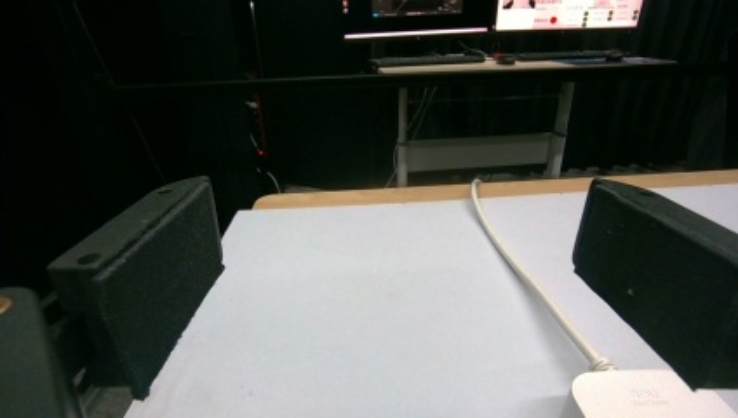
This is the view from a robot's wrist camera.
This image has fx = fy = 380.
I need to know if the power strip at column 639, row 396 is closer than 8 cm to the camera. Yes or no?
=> No.
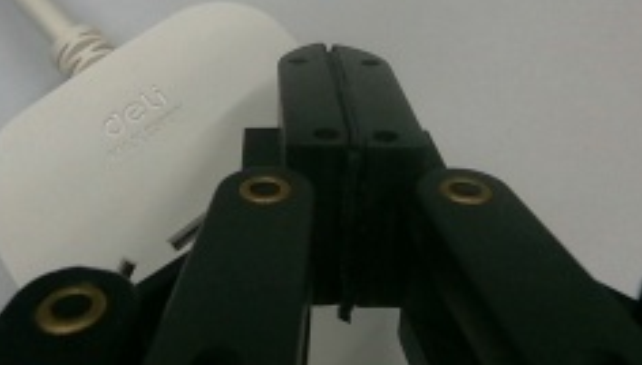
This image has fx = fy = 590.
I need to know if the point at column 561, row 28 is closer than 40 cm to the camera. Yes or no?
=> Yes.
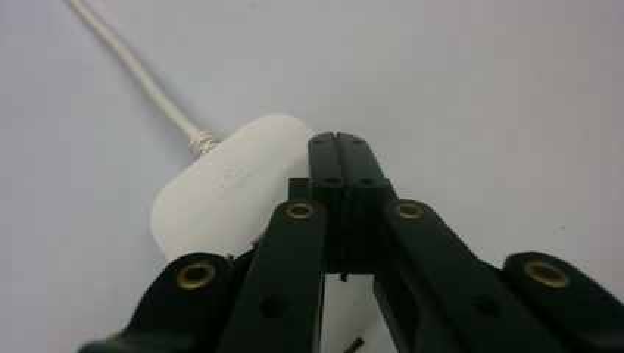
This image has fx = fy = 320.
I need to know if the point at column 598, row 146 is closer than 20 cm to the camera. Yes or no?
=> Yes.
